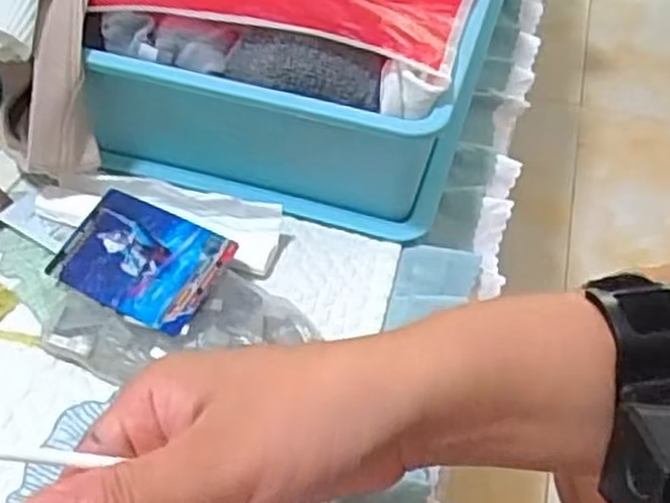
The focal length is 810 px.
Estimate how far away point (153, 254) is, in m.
0.414
